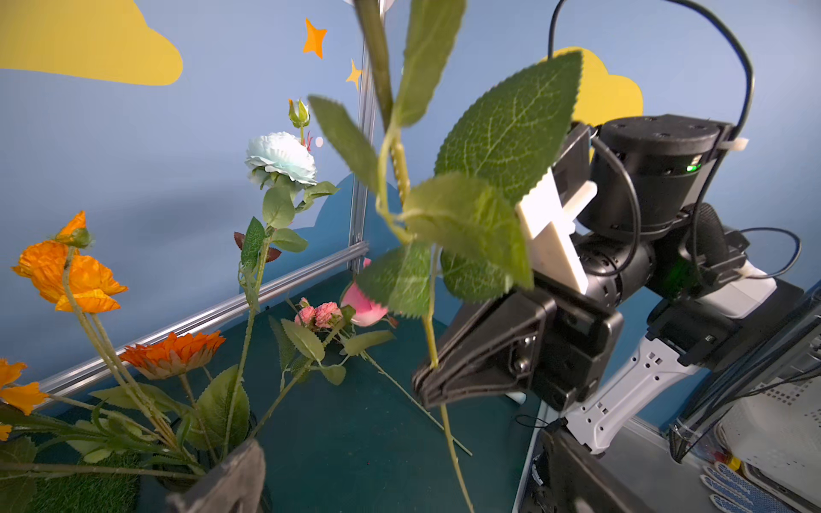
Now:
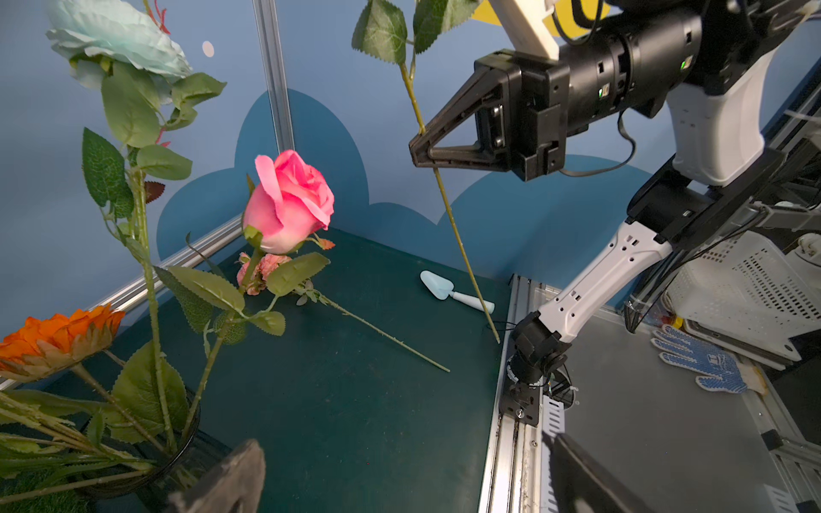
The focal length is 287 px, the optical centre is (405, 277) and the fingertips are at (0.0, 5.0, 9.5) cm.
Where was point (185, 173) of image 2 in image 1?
[300, 249]
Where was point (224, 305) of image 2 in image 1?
[309, 354]
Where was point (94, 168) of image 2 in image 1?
[248, 240]
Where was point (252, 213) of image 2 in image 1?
[353, 297]
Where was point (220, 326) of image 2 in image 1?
[296, 368]
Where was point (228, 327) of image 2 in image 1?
[304, 371]
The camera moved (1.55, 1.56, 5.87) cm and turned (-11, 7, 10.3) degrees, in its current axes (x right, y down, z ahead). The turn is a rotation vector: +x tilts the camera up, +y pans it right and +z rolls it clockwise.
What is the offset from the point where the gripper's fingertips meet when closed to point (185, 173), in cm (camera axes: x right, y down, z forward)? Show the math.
Same point in image 1: (300, 249)
Lens distortion: small
Corrected for the turn = (300, 249) rotated by (11, -7, -10.3) degrees = (245, 213)
Shift in x = 245 − 185 = 60 px
Pixels from centre = 245 − 405 = -160 px
Depth = (focal length × move right − pixels from centre × move ahead) / shift = (287 × 1.55 − (-160) × 5.87) / 60 = (444.85 − (-939.2)) / 60 = 1384.05 / 60 = 23.1 cm
Right of the camera ≈ -17.7 cm
Down from the camera ≈ -7.9 cm
Offset = (right, down, depth) − fingertips = (-17.7, -7.9, 23.1) − (0.0, 5.0, 9.5) = (-17.7, -12.9, 13.6) cm
Would the fingertips close on that exact spot? no
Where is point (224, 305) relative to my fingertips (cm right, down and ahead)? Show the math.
Same point in image 1: (309, 354)
Lens distortion: small
Corrected for the turn = (309, 354) rotated by (11, -7, -10.3) degrees = (284, 319)
Shift in x = 284 − 224 = 60 px
Pixels from centre = 284 − 405 = -121 px
Depth = (focal length × move right − pixels from centre × move ahead) / shift = (287 × 1.55 − (-121) × 5.87) / 60 = (444.85 − (-710.27)) / 60 = 1155.12 / 60 = 19.3 cm
Right of the camera ≈ -12.1 cm
Down from the camera ≈ 1.7 cm
Offset = (right, down, depth) − fingertips = (-12.1, 1.7, 19.3) − (0.0, 5.0, 9.5) = (-12.1, -3.3, 9.8) cm
Would the fingertips close on that exact spot? no
